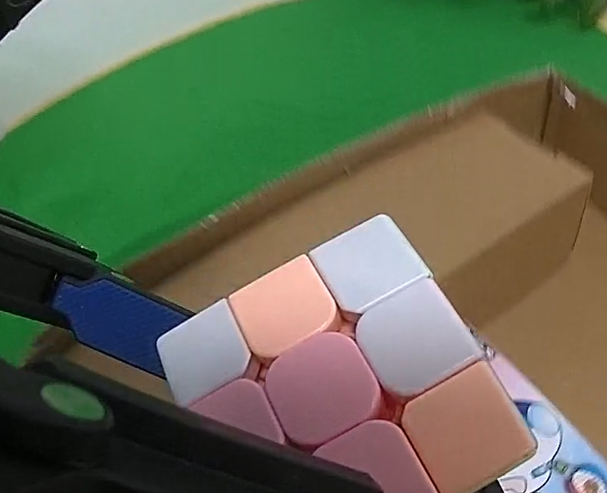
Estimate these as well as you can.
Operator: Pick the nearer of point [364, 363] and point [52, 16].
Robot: Point [364, 363]
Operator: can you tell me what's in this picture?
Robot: a black gripper is by a pastel puzzle cube with white, pink and orange tiles, with a brown cardboard box and a green surface behind it.
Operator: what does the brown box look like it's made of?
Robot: cardboard
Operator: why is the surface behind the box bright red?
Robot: it's actually green, not red.
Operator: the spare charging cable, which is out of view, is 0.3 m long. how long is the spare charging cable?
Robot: 0.3 m
